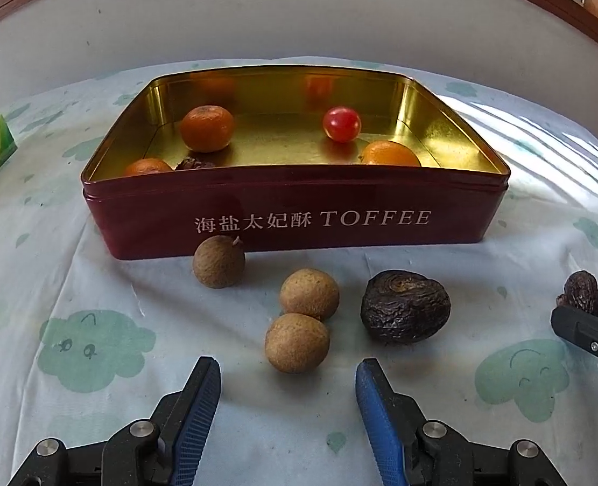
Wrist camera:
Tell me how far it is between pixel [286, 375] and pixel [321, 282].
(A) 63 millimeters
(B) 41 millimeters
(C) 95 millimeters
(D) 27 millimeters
B
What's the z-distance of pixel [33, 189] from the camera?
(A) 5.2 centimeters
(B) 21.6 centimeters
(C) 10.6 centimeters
B
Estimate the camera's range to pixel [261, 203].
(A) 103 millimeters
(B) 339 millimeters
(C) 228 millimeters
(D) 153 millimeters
D
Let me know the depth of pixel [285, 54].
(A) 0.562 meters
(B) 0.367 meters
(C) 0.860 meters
A
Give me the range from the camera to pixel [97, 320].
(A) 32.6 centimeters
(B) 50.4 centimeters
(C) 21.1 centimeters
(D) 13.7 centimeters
D
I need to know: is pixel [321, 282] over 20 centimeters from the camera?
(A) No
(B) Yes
A
